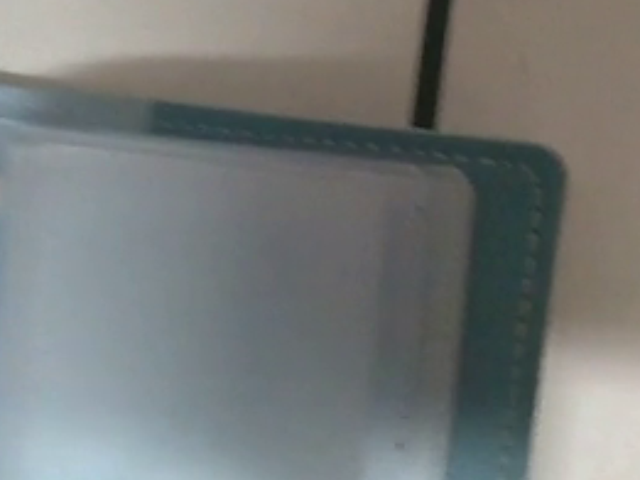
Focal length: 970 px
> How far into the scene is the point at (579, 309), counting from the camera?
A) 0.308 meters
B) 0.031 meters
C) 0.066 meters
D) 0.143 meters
D)
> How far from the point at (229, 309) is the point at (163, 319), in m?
0.010 meters.
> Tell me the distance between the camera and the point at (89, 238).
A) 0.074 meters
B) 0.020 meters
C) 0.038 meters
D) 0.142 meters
D)
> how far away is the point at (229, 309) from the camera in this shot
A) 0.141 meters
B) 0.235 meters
A)
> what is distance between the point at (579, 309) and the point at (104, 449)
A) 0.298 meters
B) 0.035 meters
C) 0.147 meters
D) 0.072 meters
D)
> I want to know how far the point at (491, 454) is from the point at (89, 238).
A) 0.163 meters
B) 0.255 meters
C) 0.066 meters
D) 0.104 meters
C)
